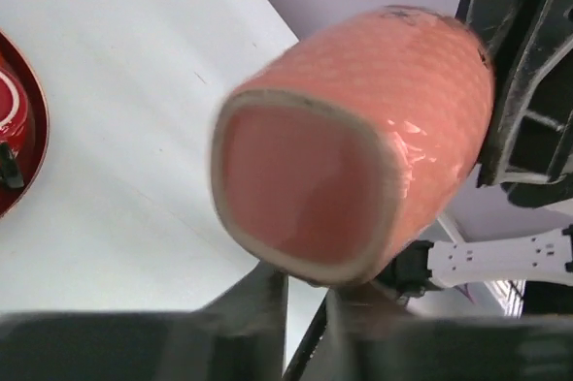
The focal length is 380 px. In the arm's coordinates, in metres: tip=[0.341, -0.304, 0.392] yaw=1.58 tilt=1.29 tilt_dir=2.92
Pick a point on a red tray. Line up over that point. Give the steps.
Red tray: pixel (31, 156)
Going straight down, the gripper lands at: (109, 292)
Offset right in the picture ≈ -0.100 m
Offset up in the picture ≈ 0.138 m
Picture right, in the arm's axes = (cos(yaw), sin(yaw)) = (cos(1.58), sin(1.58)) = (-0.009, 1.000)
Picture up, in the arm's axes = (-sin(yaw), cos(yaw)) = (-1.000, -0.009)
Move = offset right * picture right + offset up * picture up = -0.100 * (-0.009, 1.000) + 0.138 * (-1.000, -0.009) = (-0.137, -0.101) m
Goal = tip + move = (0.341, -0.304) + (-0.137, -0.101) = (0.204, -0.405) m
Distance to move = sqrt((-0.137)^2 + (-0.101)^2) = 0.170 m
Lined up before moving (within 0.02 m)? 0.170 >= 0.02, so no
